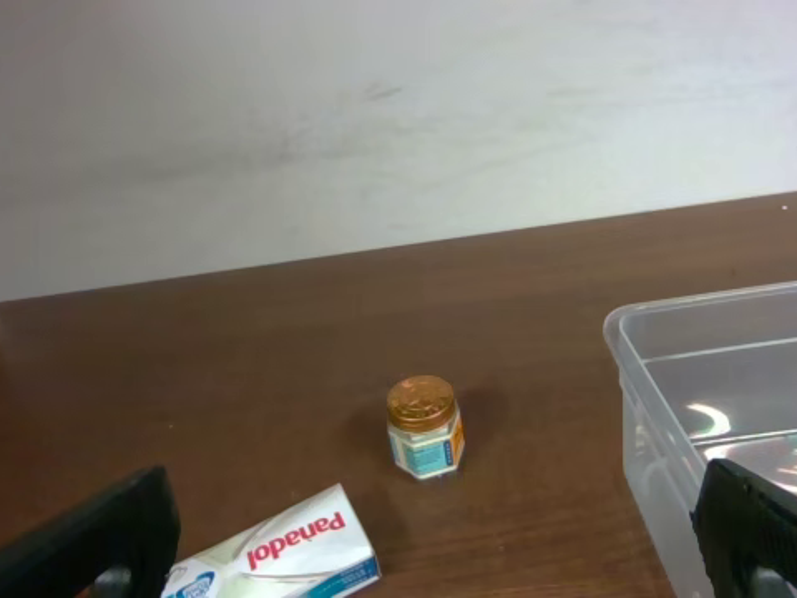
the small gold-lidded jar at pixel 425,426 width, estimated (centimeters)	4
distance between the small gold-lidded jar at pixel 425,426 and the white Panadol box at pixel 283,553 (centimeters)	10
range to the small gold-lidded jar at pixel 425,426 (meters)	0.30
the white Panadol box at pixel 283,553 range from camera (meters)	0.26
